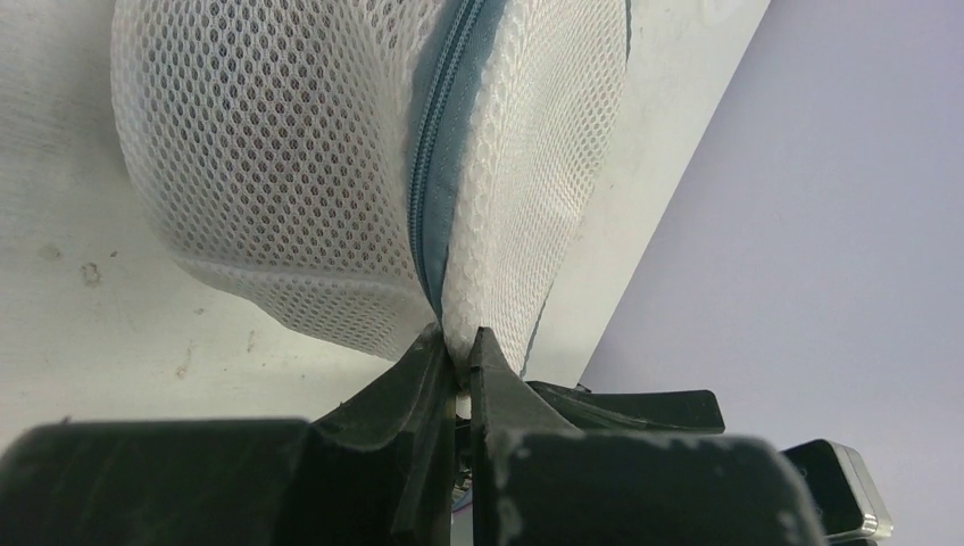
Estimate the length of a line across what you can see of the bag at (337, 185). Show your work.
True size ≈ 17.5 cm
Edges: (135, 185), (592, 185)
Size in pixels = 592 - 135 = 457 px
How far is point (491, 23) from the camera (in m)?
0.10
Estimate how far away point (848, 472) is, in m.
0.23
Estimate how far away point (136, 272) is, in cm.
22.1
